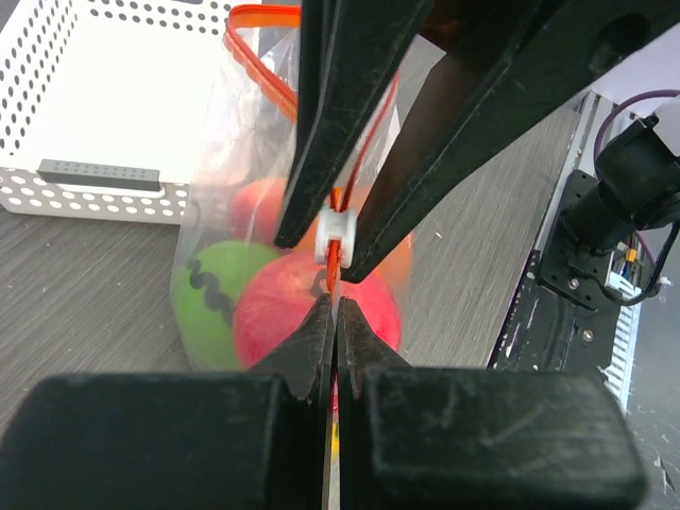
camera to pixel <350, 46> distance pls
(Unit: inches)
3.0 inches
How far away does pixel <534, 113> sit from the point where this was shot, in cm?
8.2 centimetres
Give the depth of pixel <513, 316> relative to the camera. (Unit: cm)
41.0 centimetres
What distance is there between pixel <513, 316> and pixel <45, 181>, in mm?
416 millimetres
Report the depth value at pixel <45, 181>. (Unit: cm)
29.6 centimetres
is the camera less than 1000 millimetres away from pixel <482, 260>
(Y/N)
Y
